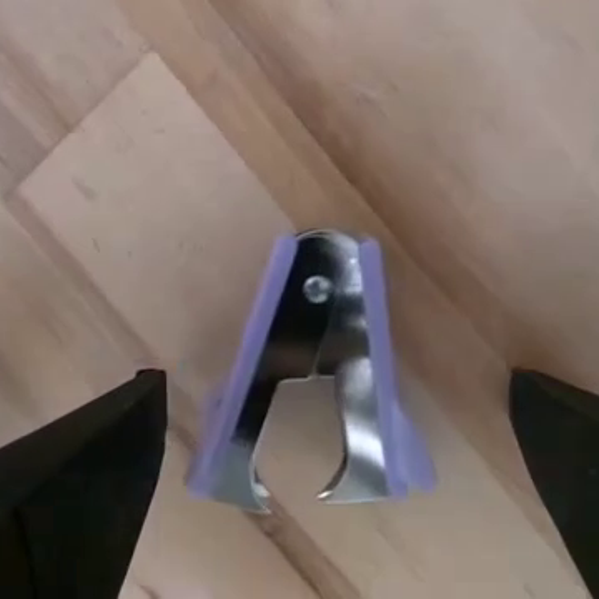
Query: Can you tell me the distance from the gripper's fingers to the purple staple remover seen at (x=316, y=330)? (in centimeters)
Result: roughly 1.9 centimeters
